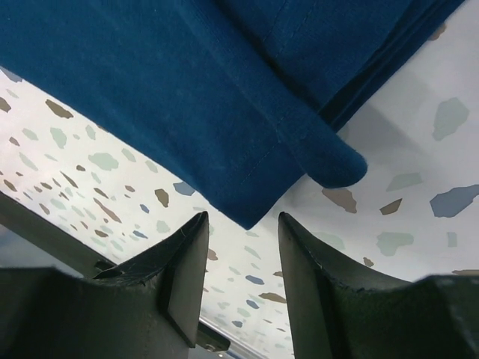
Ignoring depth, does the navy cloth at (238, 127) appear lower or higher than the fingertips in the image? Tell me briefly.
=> The navy cloth at (238, 127) is higher in the image.
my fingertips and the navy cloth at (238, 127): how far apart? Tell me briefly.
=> Distance from the fingertips to the navy cloth: 5 cm.
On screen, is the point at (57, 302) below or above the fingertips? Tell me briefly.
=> In the image, the point at (57, 302) is below the fingertips.
